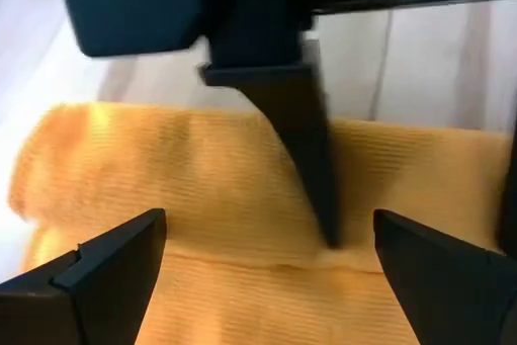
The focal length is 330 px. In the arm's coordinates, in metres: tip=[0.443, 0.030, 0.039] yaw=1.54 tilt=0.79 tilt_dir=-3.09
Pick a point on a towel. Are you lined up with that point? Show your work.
Towel: at (254, 287)
Where the gripper would land if lowered vertically: (270, 230)
Error right in the image ≈ -0.007 m
Error up in the image ≈ -0.018 m
Image right, in the arm's axes = (cos(yaw), sin(yaw)) = (cos(1.54), sin(1.54)) = (0.031, 1.000)
Image up, in the arm's axes = (-sin(yaw), cos(yaw)) = (-1.000, 0.031)
Move = error right × image right + error up × image up = -0.007 × (0.031, 1.000) + (-0.018) × (-1.000, 0.031) = (0.018, -0.008) m
Goal = tip + move = (0.443, 0.030) + (0.018, -0.008) = (0.461, 0.022) m
Distance to move = √(0.018² + (-0.008)²) = 0.01970 m
Lined up (within 0.02 m)? 0.01970 < 0.02, so yes
